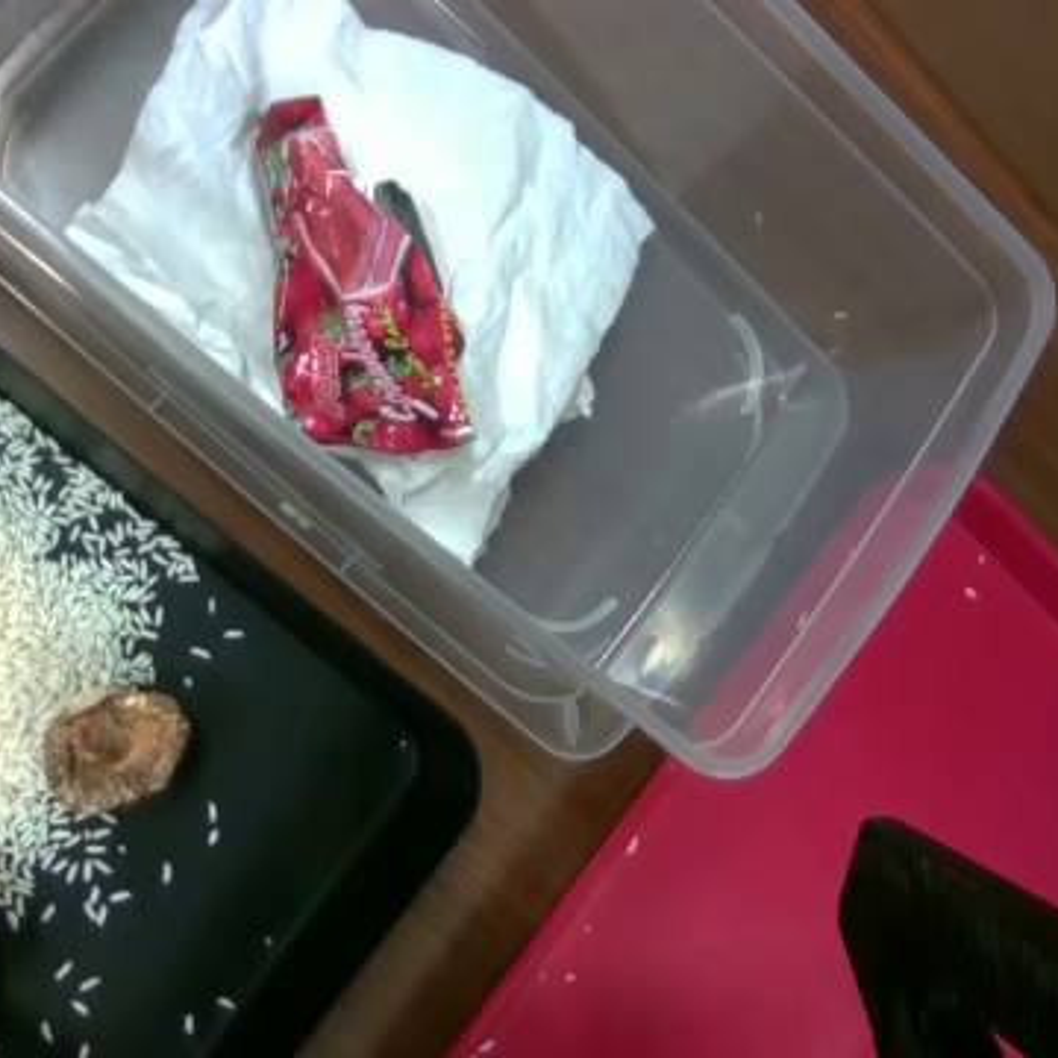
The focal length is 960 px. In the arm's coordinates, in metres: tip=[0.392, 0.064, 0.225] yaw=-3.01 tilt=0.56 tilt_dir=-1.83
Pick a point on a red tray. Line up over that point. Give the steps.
Red tray: at (1012, 733)
Where the gripper would land: (225, 670)
Gap right in the image ≈ 0.325 m
Gap up in the image ≈ -0.031 m
Image right, in the arm's axes = (cos(yaw), sin(yaw)) = (cos(-3.01), sin(-3.01)) = (-0.991, -0.131)
Image up, in the arm's axes = (-sin(yaw), cos(yaw)) = (0.131, -0.991)
Move = gap right × image right + gap up × image up = 0.325 × (-0.991, -0.131) + (-0.031) × (0.131, -0.991) = (-0.326, -0.012) m
New position = tip + move = (0.392, 0.064) + (-0.326, -0.012) = (0.066, 0.052) m
Length of the move = √((-0.326)² + (-0.012)²) = 0.326 m
Lined up to begin with (within 0.02 m)? 0.326 ≥ 0.02, so no
